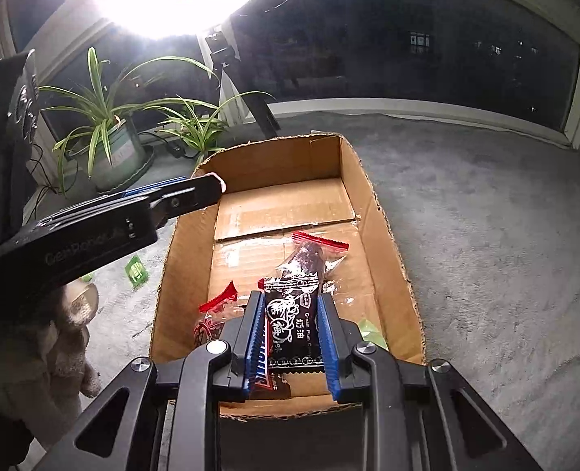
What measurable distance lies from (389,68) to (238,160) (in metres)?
0.35

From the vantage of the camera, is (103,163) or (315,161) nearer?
(315,161)

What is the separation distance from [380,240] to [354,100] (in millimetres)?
363

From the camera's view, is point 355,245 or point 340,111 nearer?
point 355,245

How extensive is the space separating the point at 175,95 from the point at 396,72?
452 millimetres

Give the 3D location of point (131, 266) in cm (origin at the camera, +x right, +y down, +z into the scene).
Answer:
(-20.1, 3.9, 27.1)

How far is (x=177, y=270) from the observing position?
195 mm

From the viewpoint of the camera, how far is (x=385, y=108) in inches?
16.31

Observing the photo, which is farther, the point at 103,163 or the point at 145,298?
the point at 103,163

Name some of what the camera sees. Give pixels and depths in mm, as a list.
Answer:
- black cream plum candy packet [293,325]: 115 mm

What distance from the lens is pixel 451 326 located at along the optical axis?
0.572 feet

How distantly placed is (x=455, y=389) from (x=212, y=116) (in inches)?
13.92

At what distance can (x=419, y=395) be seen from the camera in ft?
0.20

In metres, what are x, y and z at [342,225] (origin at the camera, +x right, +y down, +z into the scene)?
(0.055, -0.011, 0.258)

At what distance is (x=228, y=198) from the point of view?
30.9 cm

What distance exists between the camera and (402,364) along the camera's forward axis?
73 millimetres

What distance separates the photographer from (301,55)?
0.38m

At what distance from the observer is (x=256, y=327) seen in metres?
0.09
